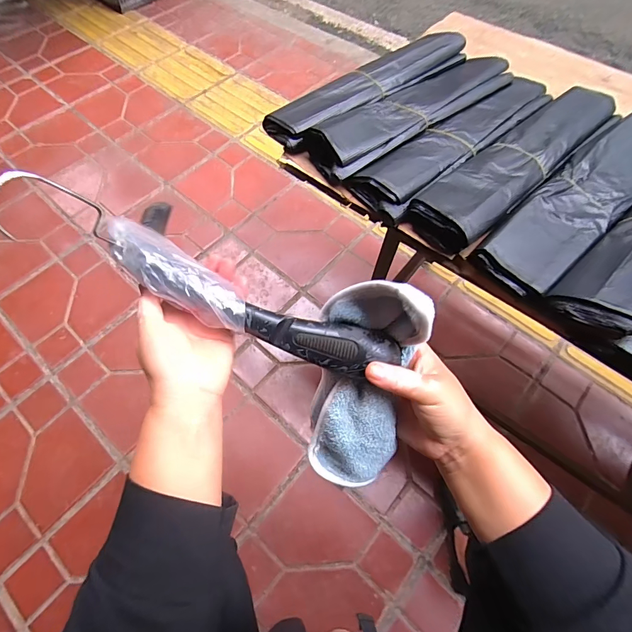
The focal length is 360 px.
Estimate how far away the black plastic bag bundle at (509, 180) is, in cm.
46.8
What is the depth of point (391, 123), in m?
0.50
